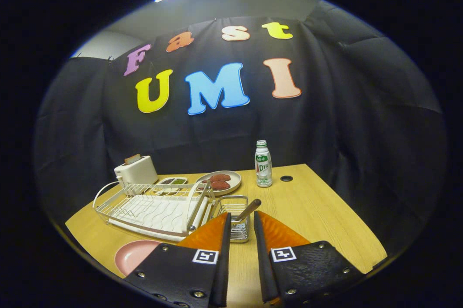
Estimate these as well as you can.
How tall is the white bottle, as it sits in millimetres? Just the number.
188
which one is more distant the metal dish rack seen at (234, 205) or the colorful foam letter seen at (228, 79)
colorful foam letter
